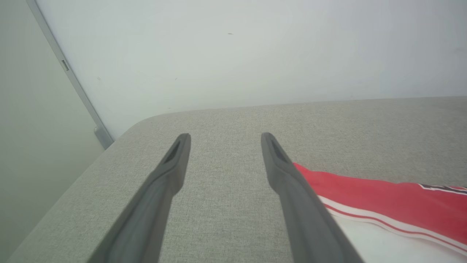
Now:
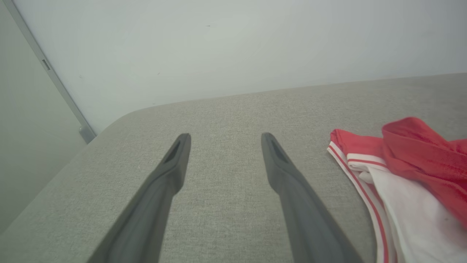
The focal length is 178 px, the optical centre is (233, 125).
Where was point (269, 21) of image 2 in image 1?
[286, 28]
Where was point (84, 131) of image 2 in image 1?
[99, 132]
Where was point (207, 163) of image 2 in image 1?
[224, 177]
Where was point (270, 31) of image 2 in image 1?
[287, 38]
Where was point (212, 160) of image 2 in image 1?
[229, 173]
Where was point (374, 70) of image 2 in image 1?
[393, 79]
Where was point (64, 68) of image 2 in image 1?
[81, 69]
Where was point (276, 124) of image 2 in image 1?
[293, 138]
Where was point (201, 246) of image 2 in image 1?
out of view
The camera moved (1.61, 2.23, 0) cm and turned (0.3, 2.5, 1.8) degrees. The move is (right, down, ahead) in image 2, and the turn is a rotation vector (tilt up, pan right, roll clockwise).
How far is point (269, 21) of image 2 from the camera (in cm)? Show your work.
Same point in image 1: (286, 28)
Lens distortion: small
With the camera's turn undone = (286, 28) rotated by (-0.3, -2.5, -1.8) degrees = (275, 29)
Parallax in y = 29 - 21 = 8 px, too small to triangulate
Depth ≈ 51.7 cm
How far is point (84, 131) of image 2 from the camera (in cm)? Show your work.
Same point in image 1: (99, 132)
Lens distortion: small
With the camera's turn undone = (99, 132) rotated by (-0.3, -2.5, -1.8) degrees = (87, 138)
Parallax in y = 138 - 131 = 7 px, too small to triangulate
Depth ≈ 76.2 cm
